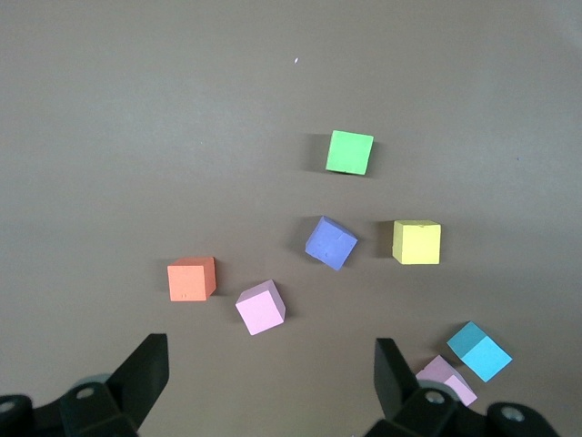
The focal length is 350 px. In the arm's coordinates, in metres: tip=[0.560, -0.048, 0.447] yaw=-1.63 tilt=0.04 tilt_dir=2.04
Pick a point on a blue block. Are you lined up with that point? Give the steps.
Blue block: at (330, 245)
Where the gripper would land: (297, 229)
Error right in the picture ≈ 0.052 m
Error up in the picture ≈ -0.018 m
Picture right, in the arm's axes = (cos(yaw), sin(yaw)) = (cos(-1.63), sin(-1.63)) = (-0.059, -0.998)
Picture up, in the arm's axes = (-sin(yaw), cos(yaw)) = (0.998, -0.059)
Move = error right * picture right + error up * picture up = 0.052 * (-0.059, -0.998) + (-0.018) * (0.998, -0.059) = (-0.021, -0.051) m
New position = tip + move = (0.560, -0.048) + (-0.021, -0.051) = (0.539, -0.099) m
Distance to move = sqrt((-0.021)^2 + (-0.051)^2) = 0.055 m
Lined up (within 0.02 m)? 0.055 >= 0.02, so no
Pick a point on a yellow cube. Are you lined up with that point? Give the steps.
Yellow cube: at (416, 237)
Where the gripper would land: (297, 229)
Error right in the picture ≈ 0.187 m
Error up in the picture ≈ -0.007 m
Picture right, in the arm's axes = (cos(yaw), sin(yaw)) = (cos(-1.63), sin(-1.63)) = (-0.059, -0.998)
Picture up, in the arm's axes = (-sin(yaw), cos(yaw)) = (0.998, -0.059)
Move = error right * picture right + error up * picture up = 0.187 * (-0.059, -0.998) + (-0.007) * (0.998, -0.059) = (-0.018, -0.186) m
New position = tip + move = (0.560, -0.048) + (-0.018, -0.186) = (0.542, -0.234) m
Distance to move = sqrt((-0.018)^2 + (-0.186)^2) = 0.187 m
Lined up (within 0.02 m)? 0.187 >= 0.02, so no
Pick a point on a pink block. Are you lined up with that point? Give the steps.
Pink block: at (259, 304)
Where the gripper would land: (297, 229)
Error right in the picture ≈ -0.062 m
Error up in the picture ≈ -0.114 m
Picture right, in the arm's axes = (cos(yaw), sin(yaw)) = (cos(-1.63), sin(-1.63)) = (-0.059, -0.998)
Picture up, in the arm's axes = (-sin(yaw), cos(yaw)) = (0.998, -0.059)
Move = error right * picture right + error up * picture up = -0.062 * (-0.059, -0.998) + (-0.114) * (0.998, -0.059) = (-0.110, 0.069) m
New position = tip + move = (0.560, -0.048) + (-0.110, 0.069) = (0.450, 0.021) m
Distance to move = sqrt((-0.110)^2 + 0.069^2) = 0.130 m
Lined up (within 0.02 m)? 0.130 >= 0.02, so no
